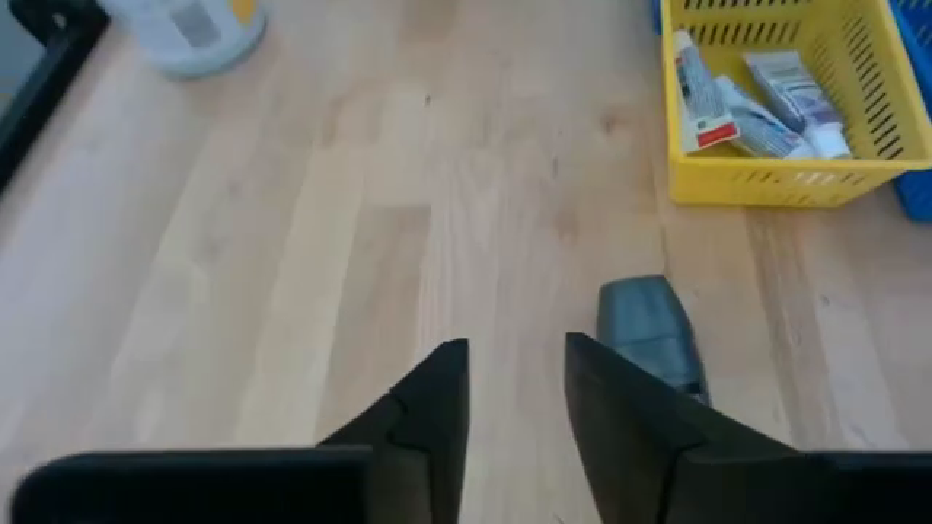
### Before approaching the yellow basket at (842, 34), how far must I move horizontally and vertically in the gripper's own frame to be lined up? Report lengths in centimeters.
Right: 20.6 centimeters, up: 9.0 centimeters

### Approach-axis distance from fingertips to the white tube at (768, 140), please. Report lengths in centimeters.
Approx. 17.4 centimeters

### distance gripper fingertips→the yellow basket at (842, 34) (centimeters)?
Approx. 30.5 centimeters

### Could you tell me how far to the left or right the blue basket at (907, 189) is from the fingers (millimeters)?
Right: 219 millimeters

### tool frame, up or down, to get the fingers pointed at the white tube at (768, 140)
Up

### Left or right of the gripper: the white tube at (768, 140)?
Right

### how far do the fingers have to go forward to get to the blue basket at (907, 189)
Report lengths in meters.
Approx. 0.149 meters

